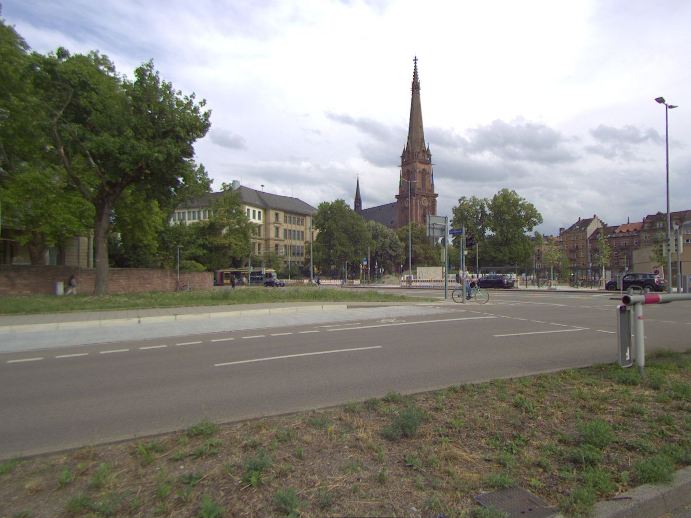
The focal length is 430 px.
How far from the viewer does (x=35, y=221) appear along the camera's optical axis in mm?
30407

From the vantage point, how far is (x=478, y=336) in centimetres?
873

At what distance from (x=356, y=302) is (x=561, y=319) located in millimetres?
7467

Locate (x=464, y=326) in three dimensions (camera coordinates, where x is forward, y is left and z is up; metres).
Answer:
(10.42, -2.97, -1.62)

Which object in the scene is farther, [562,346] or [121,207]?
[121,207]

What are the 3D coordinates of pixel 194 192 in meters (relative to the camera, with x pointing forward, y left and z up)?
(59.57, 20.45, 8.74)

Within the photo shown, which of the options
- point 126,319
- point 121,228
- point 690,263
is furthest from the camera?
point 690,263

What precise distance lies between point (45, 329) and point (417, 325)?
1011 centimetres

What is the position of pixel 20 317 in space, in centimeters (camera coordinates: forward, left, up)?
(1316, 956, -168)

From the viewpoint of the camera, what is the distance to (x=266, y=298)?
18.2 metres

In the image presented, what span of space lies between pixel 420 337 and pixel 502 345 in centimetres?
165

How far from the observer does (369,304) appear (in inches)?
660

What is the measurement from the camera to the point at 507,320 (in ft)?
38.3

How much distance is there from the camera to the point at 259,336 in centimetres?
965

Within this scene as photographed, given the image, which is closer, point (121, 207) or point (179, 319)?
point (179, 319)

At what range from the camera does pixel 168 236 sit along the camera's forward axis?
59.7 metres

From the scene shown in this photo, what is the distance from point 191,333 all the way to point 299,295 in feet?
32.9

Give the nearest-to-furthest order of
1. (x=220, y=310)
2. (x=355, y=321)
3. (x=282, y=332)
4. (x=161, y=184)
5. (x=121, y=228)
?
(x=282, y=332) < (x=355, y=321) < (x=220, y=310) < (x=161, y=184) < (x=121, y=228)

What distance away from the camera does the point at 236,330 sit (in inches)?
430

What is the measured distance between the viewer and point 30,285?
3255 centimetres

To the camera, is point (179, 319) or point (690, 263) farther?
point (690, 263)

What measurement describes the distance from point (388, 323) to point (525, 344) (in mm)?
4195

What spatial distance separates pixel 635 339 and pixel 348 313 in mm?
9565
